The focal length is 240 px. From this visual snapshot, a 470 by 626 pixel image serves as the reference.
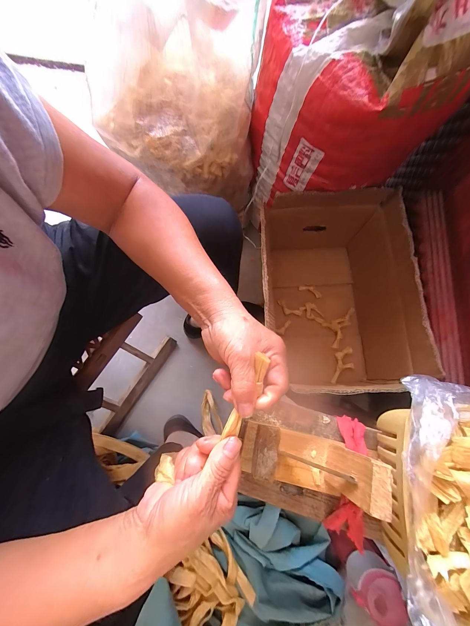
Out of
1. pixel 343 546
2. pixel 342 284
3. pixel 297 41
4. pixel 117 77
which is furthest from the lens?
pixel 342 284

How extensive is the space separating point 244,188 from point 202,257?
17.33 inches

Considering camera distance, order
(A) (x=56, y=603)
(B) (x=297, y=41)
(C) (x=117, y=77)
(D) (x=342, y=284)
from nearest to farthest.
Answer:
(A) (x=56, y=603) < (B) (x=297, y=41) < (C) (x=117, y=77) < (D) (x=342, y=284)

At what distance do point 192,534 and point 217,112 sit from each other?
2.108 feet

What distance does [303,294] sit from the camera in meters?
0.741

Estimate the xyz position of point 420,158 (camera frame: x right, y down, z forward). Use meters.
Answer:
(0.431, -0.360, 0.564)

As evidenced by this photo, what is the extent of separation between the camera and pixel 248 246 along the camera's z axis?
2.598 feet

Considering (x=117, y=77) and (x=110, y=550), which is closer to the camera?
(x=110, y=550)

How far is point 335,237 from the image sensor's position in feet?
2.442

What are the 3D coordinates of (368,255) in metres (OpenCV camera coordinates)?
(0.381, -0.164, 0.695)

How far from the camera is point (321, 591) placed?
18.69 inches

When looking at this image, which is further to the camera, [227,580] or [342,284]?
[342,284]

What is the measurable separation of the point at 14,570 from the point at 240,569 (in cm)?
52.0

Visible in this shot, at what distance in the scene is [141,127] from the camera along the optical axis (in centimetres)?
45.6

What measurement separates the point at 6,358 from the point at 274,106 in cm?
56.8

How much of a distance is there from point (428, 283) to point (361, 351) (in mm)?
236

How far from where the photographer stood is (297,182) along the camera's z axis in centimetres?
56.2

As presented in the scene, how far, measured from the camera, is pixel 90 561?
202mm

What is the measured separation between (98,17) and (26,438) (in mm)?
637

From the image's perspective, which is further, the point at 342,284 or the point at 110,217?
the point at 342,284

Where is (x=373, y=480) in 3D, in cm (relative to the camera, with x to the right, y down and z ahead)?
(12.1, 14.7, 21.3)

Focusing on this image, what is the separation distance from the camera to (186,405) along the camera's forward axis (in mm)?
647

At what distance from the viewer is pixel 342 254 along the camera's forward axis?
2.556ft
